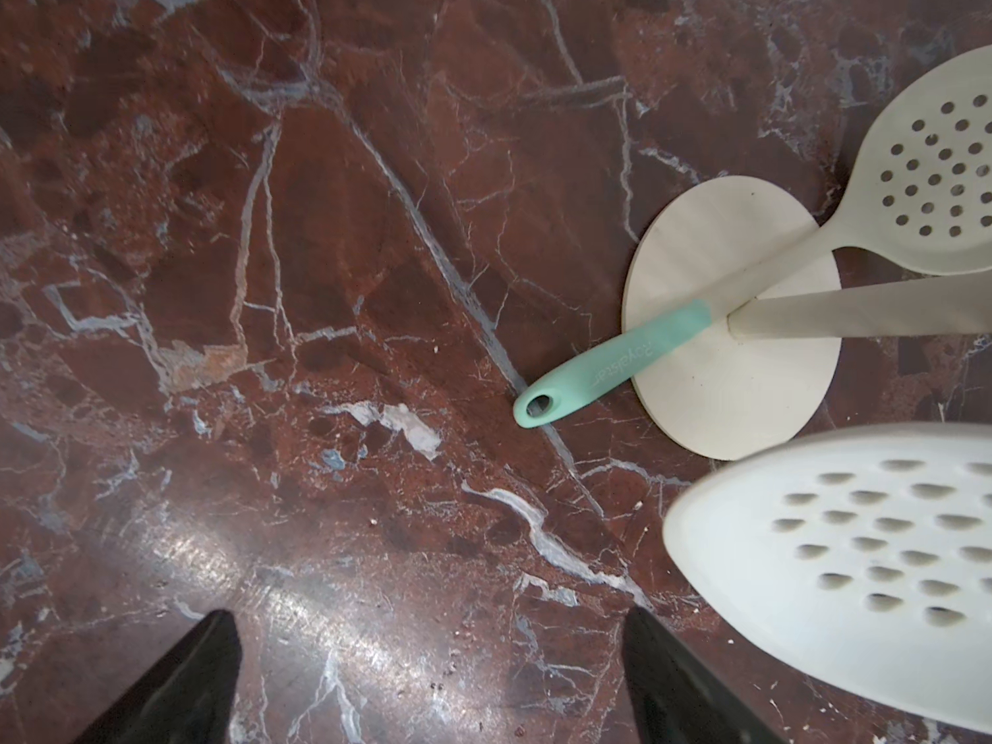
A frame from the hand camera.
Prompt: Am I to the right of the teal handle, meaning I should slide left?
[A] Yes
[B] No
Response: B

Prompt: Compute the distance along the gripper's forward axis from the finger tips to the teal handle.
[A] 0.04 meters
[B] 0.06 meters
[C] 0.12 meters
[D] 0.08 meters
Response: C

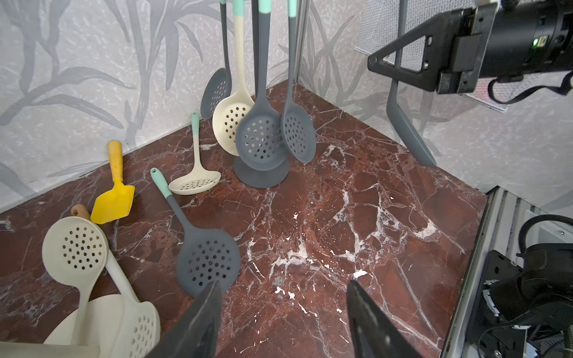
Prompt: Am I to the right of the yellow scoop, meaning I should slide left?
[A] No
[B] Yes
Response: B

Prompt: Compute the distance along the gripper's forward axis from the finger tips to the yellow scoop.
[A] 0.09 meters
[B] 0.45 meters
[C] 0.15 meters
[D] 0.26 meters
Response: D

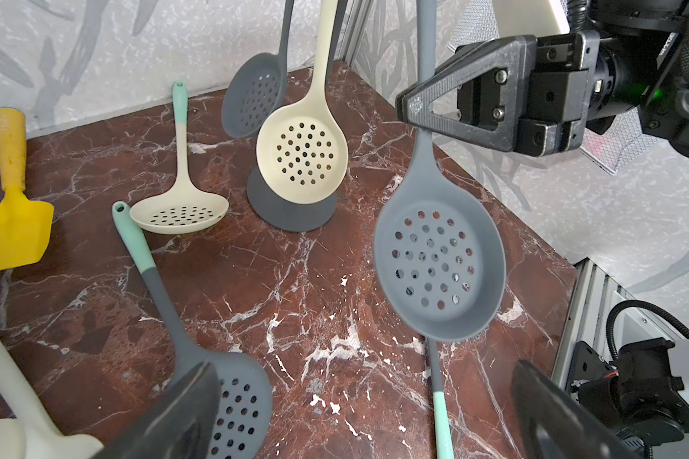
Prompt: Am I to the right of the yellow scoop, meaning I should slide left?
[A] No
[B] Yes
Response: B

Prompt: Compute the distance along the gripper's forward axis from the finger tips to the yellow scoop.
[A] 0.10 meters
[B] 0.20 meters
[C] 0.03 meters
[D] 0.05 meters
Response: B

